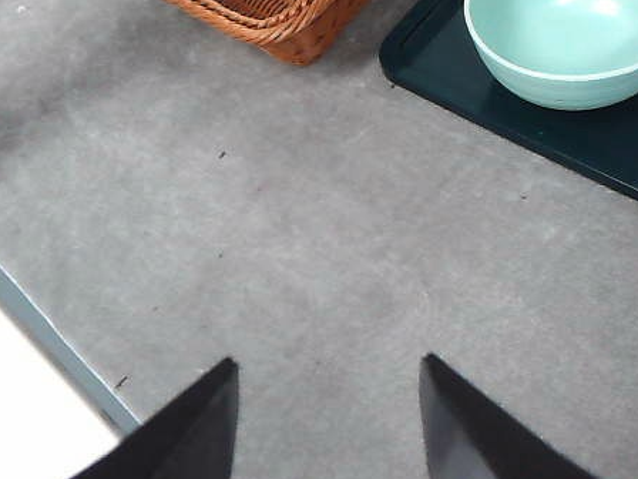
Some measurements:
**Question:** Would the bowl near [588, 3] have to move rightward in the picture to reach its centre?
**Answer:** no

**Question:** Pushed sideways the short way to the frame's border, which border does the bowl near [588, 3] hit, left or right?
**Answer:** right

